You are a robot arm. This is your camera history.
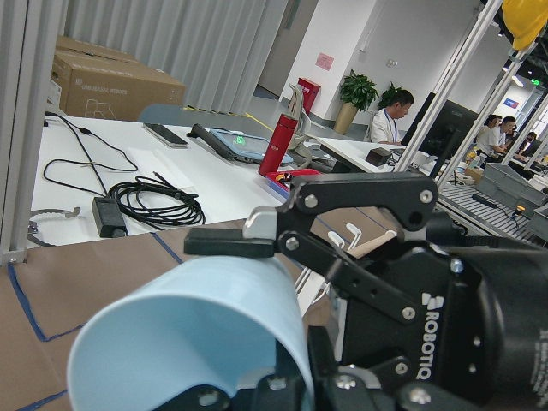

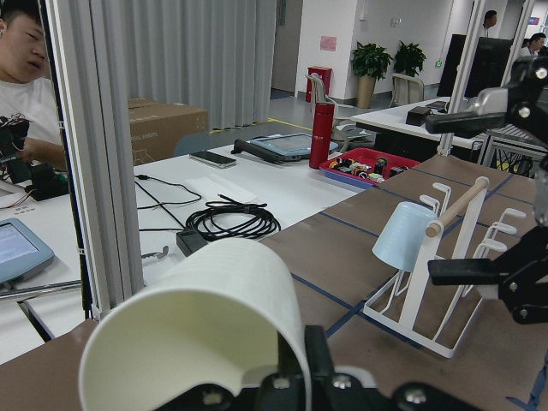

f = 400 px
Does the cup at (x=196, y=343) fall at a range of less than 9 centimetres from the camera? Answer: No
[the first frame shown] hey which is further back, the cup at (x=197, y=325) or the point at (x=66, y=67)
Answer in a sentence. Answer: The point at (x=66, y=67) is further.
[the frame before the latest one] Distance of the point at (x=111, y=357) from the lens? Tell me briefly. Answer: Roughly 15.2 centimetres.
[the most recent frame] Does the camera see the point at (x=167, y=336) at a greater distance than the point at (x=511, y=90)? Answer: No
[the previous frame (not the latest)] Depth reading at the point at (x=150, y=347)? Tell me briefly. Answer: Maybe 16.6 centimetres.
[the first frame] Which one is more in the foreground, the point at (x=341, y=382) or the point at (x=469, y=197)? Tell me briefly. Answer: Looks like the point at (x=341, y=382).
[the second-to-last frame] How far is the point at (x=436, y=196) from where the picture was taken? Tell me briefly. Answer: 16.7 centimetres.
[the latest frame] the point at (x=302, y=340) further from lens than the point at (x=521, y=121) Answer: No
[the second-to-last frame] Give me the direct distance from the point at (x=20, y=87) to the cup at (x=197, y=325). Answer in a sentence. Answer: It comes to 37.6 centimetres.
